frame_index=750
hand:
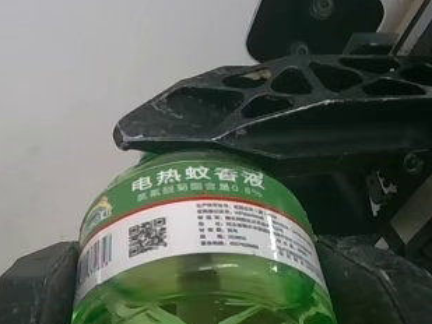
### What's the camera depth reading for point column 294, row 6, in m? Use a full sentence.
The z-distance from the camera to point column 294, row 6 is 0.164 m.

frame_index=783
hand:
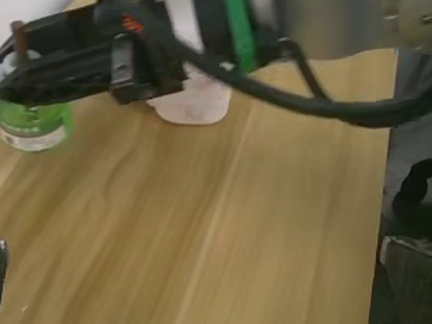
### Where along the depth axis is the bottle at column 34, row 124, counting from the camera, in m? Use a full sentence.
The camera depth at the bottle at column 34, row 124 is 0.345 m.

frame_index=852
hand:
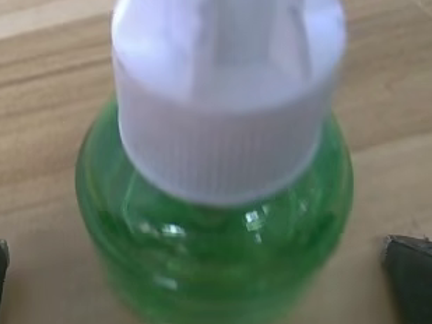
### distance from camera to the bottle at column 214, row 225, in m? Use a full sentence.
Seen from the camera, the bottle at column 214, row 225 lies at a depth of 0.075 m.

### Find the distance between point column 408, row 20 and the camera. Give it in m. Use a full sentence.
The distance from the camera to point column 408, row 20 is 0.143 m.

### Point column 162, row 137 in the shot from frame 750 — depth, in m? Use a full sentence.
The z-distance from the camera to point column 162, row 137 in the shot from frame 750 is 0.095 m.

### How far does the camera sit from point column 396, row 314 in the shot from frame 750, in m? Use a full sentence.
Seen from the camera, point column 396, row 314 in the shot from frame 750 lies at a depth of 0.069 m.

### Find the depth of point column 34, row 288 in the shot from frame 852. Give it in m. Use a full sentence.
The depth of point column 34, row 288 in the shot from frame 852 is 0.100 m.

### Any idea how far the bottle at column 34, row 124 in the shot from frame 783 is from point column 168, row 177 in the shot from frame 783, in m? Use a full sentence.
Measured point to point, the bottle at column 34, row 124 in the shot from frame 783 and point column 168, row 177 in the shot from frame 783 are 0.094 m apart.

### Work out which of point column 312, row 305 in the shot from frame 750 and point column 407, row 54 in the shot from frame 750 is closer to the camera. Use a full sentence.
Comparing point column 312, row 305 in the shot from frame 750 with point column 407, row 54 in the shot from frame 750, the nearer to the camera is point column 312, row 305 in the shot from frame 750.

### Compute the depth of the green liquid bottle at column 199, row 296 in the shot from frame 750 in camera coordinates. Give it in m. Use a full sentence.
The camera sees the green liquid bottle at column 199, row 296 in the shot from frame 750 at a depth of 0.075 m.

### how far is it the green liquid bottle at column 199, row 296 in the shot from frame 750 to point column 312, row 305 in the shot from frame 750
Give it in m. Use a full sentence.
distance from the green liquid bottle at column 199, row 296 in the shot from frame 750 to point column 312, row 305 in the shot from frame 750 is roughly 0.017 m

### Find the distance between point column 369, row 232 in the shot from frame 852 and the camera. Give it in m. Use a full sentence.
The z-distance from the camera to point column 369, row 232 in the shot from frame 852 is 0.109 m.

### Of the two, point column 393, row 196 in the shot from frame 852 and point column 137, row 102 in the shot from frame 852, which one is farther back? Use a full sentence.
Of point column 393, row 196 in the shot from frame 852 and point column 137, row 102 in the shot from frame 852, the one sitting further away is point column 393, row 196 in the shot from frame 852.

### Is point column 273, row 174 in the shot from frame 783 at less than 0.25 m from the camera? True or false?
False

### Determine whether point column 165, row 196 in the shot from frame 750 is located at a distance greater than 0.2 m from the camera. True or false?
False

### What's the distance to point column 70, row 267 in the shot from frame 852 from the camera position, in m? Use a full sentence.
The distance between the lens and point column 70, row 267 in the shot from frame 852 is 0.102 m.

